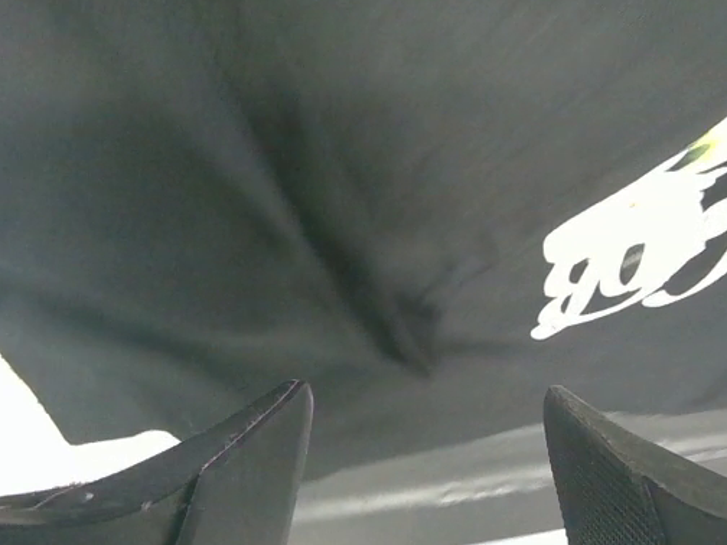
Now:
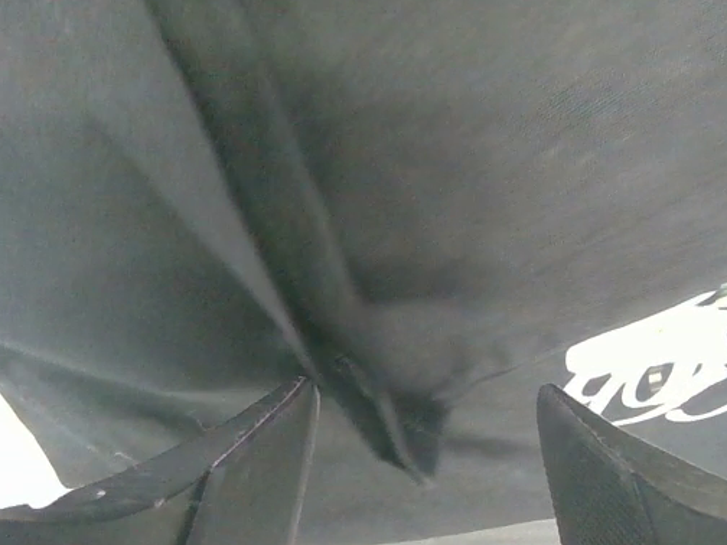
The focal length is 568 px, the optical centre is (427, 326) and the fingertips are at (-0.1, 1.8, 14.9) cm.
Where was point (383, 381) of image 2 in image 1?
[386, 285]
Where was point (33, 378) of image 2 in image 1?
[31, 311]
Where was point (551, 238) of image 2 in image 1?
[521, 116]
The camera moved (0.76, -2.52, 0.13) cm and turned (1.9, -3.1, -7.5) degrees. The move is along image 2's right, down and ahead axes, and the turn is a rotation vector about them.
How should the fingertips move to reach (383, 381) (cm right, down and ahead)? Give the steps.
Same point in image 1: (386, 285)
Lens distortion: small
With the camera's turn undone = (386, 285) rotated by (-1.9, 3.1, 7.5) degrees = (421, 301)
Shift in y = 301 - 381 = -80 px
Pixels from centre = 301 - 326 = -25 px
Depth = (focal length * move down - pixels from centre * move ahead) / shift = (568 * (-2.52) - (-25) * 0.13) / (-80) = (-1431.36 - (-3.25)) / (-80) = -1428.11 / (-80) = 17.9 cm
Right of the camera = (x - centre x) * depth / focal length = (383 - 427) * 17.9 / 568 = -1.4 cm
Down from the camera = (y - centre y) * depth / focal length = (381 - 326) * 17.9 / 568 = 1.7 cm
Offset = (right, down, depth) - fingertips = (-1.4, 1.7, 17.9) - (-0.1, 1.8, 14.9) = (-1.3, -0.1, 3.0) cm
Would closing now pinch that exact spot? no
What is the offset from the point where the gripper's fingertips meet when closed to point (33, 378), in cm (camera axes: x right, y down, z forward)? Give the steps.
Same point in image 1: (31, 311)
Lens distortion: small
With the camera's turn undone = (31, 311) rotated by (-1.9, 3.1, 7.5) degrees = (79, 282)
Shift in y = 282 - 378 = -96 px
Pixels from centre = 282 - 326 = -44 px
Depth = (focal length * move down - pixels from centre * move ahead) / shift = (568 * (-2.52) - (-44) * 0.13) / (-96) = (-1431.36 - (-5.72)) / (-96) = -1425.64 / (-96) = 14.9 cm
Right of the camera = (x - centre x) * depth / focal length = (33 - 427) * 14.9 / 568 = -10.3 cm
Down from the camera = (y - centre y) * depth / focal length = (378 - 326) * 14.9 / 568 = 1.4 cm
Offset = (right, down, depth) - fingertips = (-10.3, 1.4, 14.9) - (-0.1, 1.8, 14.9) = (-10.2, -0.4, 0.0) cm
Would closing now pinch that exact spot? no
